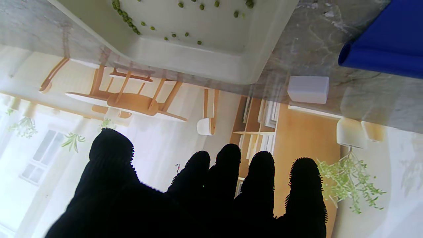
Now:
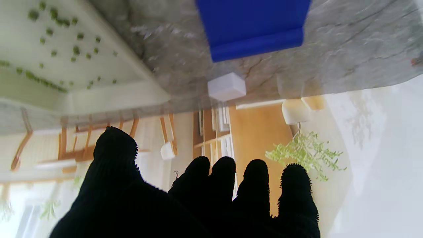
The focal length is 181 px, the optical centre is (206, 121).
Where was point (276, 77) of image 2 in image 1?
[368, 96]
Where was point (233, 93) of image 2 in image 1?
[314, 98]
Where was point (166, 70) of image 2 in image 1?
hidden
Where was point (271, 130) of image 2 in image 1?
[318, 143]
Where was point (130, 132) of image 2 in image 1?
[170, 93]
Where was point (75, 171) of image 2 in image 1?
[105, 113]
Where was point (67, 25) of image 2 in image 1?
out of view
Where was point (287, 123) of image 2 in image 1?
[338, 142]
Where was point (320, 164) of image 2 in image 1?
[358, 195]
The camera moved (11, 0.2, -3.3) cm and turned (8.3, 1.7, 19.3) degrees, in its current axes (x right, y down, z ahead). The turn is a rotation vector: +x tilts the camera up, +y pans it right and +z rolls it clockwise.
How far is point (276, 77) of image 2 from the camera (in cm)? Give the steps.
Match in image 1: (368, 96)
Lens distortion: small
Without the rotation = (368, 96) rotated by (-8.3, -1.7, -19.3) degrees = (342, 74)
Shift in x = 342 - 276 = 66 px
Pixels from centre = 342 - 206 = 136 px
Depth = (focal length * move right - pixels from centre * move ahead) / shift = (181 * 11 - 136 * (-3.3)) / 66 = (1991 - (-448.8)) / 66 = 2439.8 / 66 = 37.0 cm
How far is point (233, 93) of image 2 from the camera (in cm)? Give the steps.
Match in image 1: (314, 98)
Lens distortion: small
Without the rotation = (314, 98) rotated by (-8.3, -1.7, -19.3) degrees = (296, 92)
Shift in x = 296 - 233 = 63 px
Pixels from centre = 296 - 206 = 90 px
Depth = (focal length * move right - pixels from centre * move ahead) / shift = (181 * 11 - 90 * (-3.3)) / 63 = (1991 - (-297)) / 63 = 2288 / 63 = 36.3 cm
